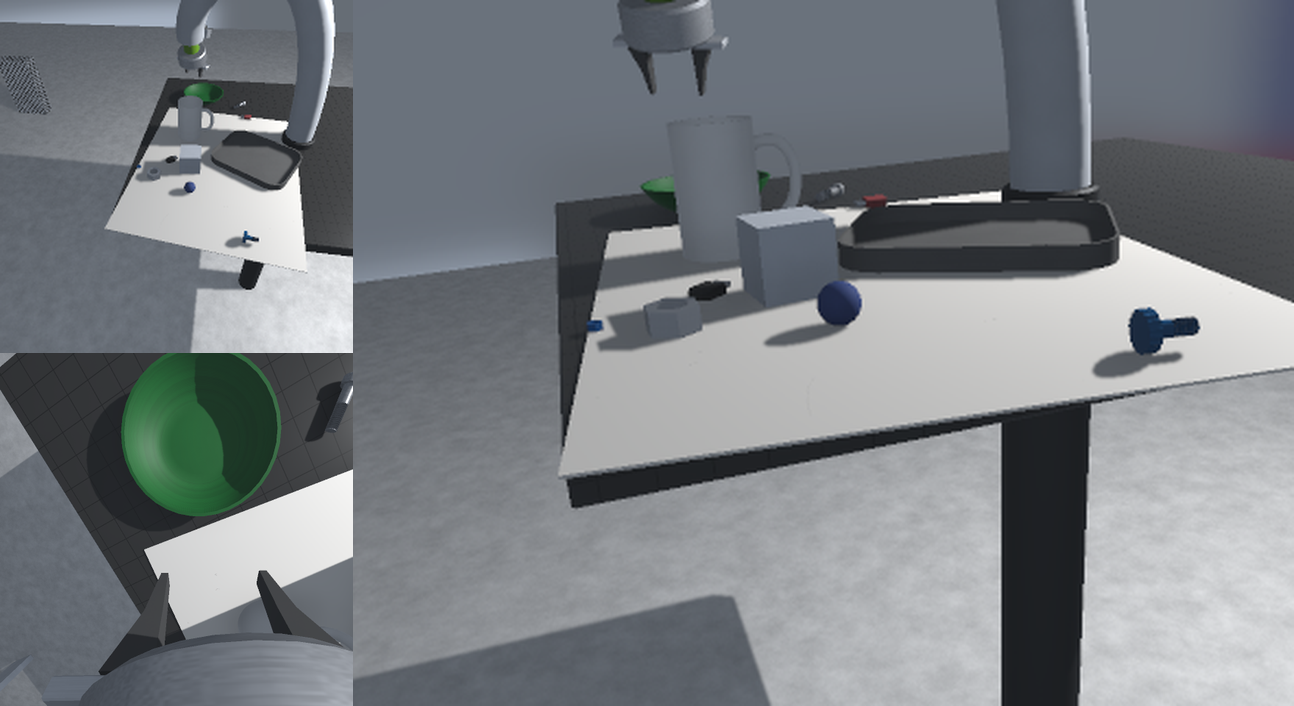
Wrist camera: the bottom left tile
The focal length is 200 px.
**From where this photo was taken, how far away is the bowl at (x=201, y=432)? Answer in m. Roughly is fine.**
about 0.20 m

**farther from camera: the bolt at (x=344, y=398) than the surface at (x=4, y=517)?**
no

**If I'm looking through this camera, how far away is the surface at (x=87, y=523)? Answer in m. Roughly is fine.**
about 0.25 m

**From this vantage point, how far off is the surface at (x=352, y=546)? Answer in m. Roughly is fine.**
about 0.20 m

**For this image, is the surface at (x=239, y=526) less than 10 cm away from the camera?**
no

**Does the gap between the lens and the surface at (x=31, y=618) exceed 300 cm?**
no

